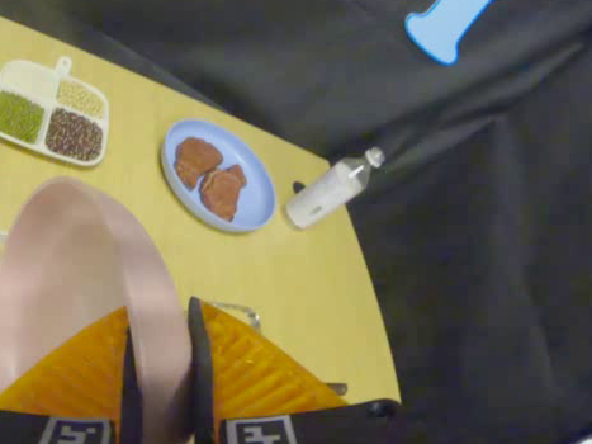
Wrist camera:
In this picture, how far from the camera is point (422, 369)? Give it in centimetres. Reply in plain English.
The photo places point (422, 369) at a depth of 103.3cm.
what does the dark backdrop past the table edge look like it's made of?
black fabric
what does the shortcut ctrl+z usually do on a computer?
undoes the last action
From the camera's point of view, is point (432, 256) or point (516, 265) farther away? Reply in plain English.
Ranking point (516, 265) and point (432, 256) by depth, the farther comes out as point (432, 256).
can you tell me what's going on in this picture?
an orange-fingered gripper is holding a pale pink dish over a yellow table with a blue dish of brown food, a divided tray of beans or grains and a bottle on it.
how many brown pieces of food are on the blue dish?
there are two brown pieces on it.
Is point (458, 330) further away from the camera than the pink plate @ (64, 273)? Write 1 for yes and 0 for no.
1
